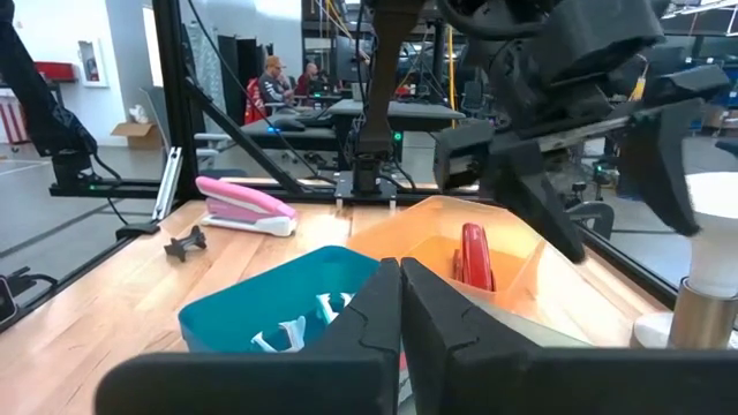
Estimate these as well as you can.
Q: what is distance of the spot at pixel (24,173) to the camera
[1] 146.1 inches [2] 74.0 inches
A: 1
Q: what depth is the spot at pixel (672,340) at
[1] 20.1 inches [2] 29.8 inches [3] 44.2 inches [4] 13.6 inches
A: 4
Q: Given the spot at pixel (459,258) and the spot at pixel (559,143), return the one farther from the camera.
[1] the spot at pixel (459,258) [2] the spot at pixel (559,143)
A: 1
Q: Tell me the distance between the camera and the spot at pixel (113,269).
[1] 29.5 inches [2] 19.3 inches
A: 2
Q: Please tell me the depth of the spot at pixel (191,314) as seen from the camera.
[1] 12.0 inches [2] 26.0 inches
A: 1
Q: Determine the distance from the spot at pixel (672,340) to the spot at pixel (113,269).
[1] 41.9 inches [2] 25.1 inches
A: 2
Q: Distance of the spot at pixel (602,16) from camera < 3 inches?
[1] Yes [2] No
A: 2
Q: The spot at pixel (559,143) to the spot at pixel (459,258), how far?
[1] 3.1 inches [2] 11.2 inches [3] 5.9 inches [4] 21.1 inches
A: 2
